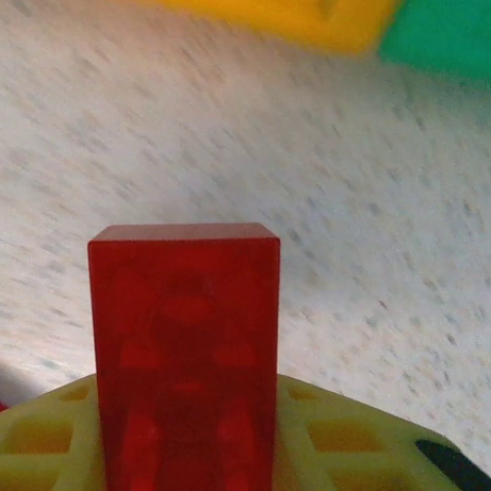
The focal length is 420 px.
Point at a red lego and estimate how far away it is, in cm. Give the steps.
Location: (185, 296)
Opposite edges: (96, 358), (276, 358)
Span in the image = 276 - 96 = 180 px
True span ~ 3.1 cm
Depth = focal length * true span / span in the image = 420 * 3.1 / 180 = 7.2 cm
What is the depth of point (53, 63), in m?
0.141
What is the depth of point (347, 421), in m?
0.069
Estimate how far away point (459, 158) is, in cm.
13.8
